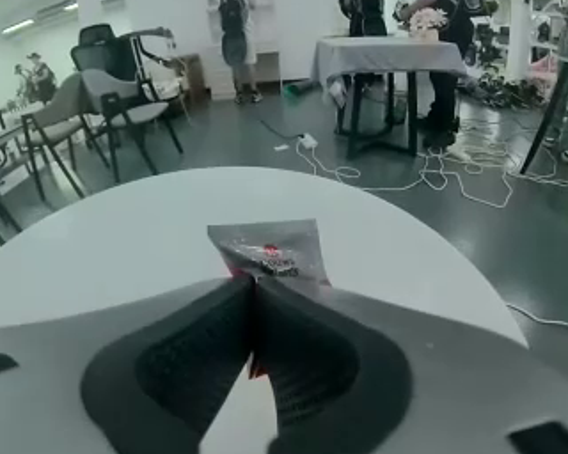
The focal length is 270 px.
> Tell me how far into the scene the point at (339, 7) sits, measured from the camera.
Looks like 3307 mm.
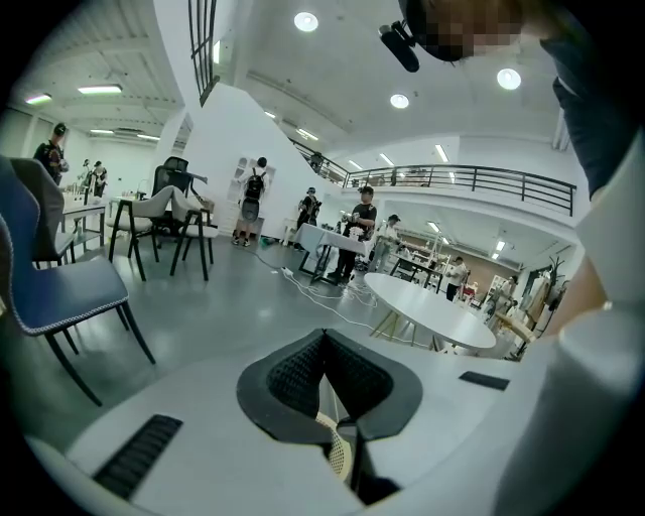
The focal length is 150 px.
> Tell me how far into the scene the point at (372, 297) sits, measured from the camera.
Looks like 2468 mm.
